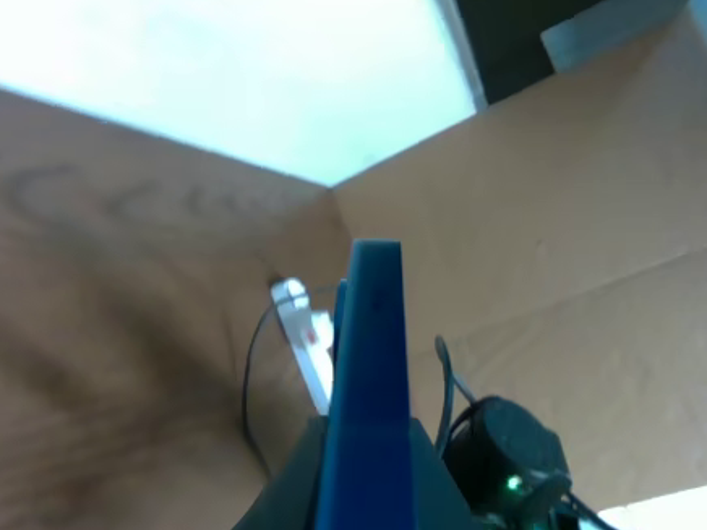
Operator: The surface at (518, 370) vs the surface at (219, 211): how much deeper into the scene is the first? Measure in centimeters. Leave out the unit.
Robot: 35.1
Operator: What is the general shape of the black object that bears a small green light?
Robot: Roughly cylindrical
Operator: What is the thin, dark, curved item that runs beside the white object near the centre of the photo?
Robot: It appears to be a cable.
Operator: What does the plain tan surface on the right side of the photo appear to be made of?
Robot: Cardboard or a similar board
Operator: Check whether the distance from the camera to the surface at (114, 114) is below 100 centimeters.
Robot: Yes
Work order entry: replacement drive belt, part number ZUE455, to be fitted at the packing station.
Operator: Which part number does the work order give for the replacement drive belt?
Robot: The part number given for the replacement drive belt is ZUE455.
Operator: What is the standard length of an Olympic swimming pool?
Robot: 50 metres
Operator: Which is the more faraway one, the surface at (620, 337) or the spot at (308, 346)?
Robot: surface at (620, 337)
